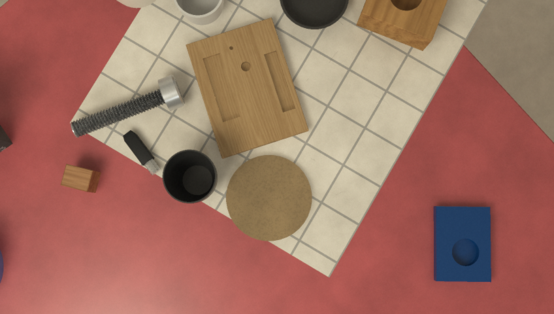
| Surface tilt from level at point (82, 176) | 0 degrees |
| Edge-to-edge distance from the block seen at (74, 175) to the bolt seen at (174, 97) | 3.1 centimetres |
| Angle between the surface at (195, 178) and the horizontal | 0 degrees |
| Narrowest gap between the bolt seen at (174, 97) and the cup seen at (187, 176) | 5.9 centimetres |
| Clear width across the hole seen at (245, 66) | 1.1 centimetres |
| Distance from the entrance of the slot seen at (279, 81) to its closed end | 0.5 centimetres |
